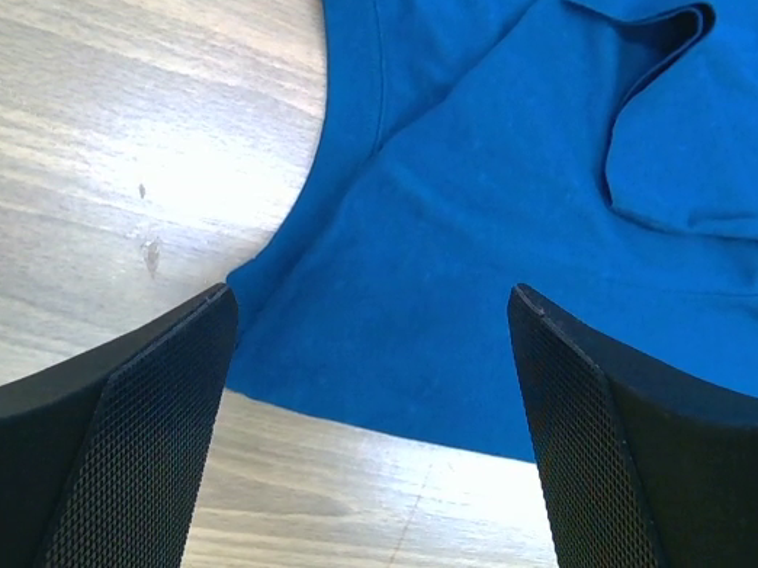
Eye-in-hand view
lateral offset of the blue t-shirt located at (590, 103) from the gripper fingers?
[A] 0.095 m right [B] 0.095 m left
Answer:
A
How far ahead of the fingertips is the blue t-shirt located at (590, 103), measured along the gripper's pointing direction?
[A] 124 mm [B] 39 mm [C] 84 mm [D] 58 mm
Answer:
A
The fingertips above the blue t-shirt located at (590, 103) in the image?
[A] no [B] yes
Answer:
A
